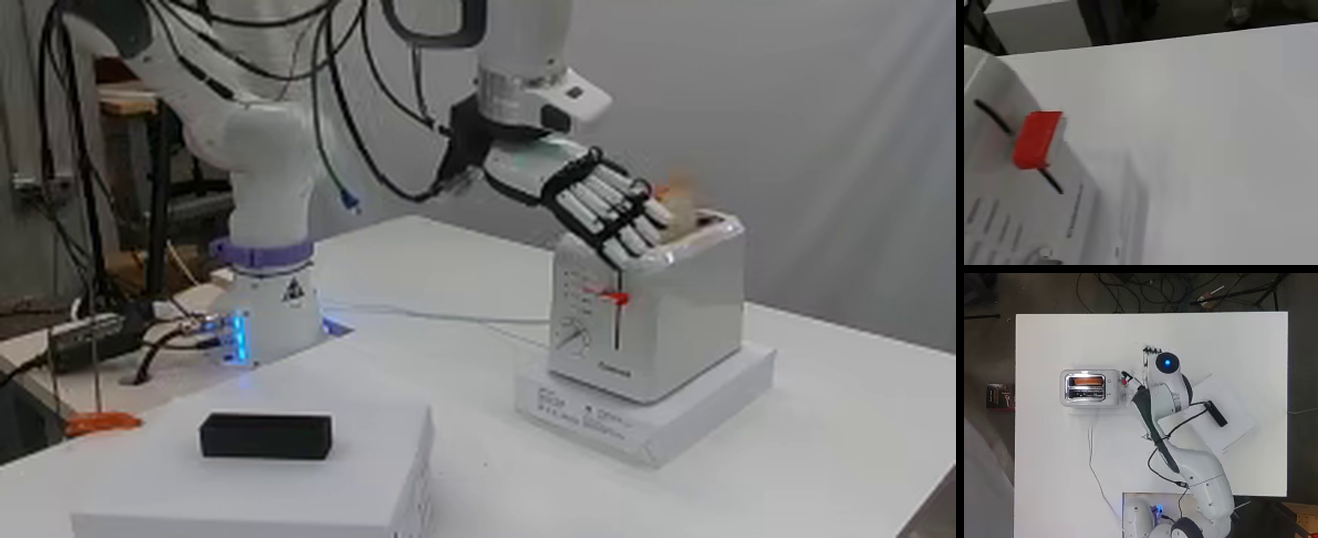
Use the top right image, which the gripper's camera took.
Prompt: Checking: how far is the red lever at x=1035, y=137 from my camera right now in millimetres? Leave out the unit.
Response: 185

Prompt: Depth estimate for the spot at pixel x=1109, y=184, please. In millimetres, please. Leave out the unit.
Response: 375

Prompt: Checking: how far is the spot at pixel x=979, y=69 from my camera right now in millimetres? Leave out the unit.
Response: 179

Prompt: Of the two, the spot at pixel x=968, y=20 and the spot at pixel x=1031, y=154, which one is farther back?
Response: spot at pixel x=968, y=20

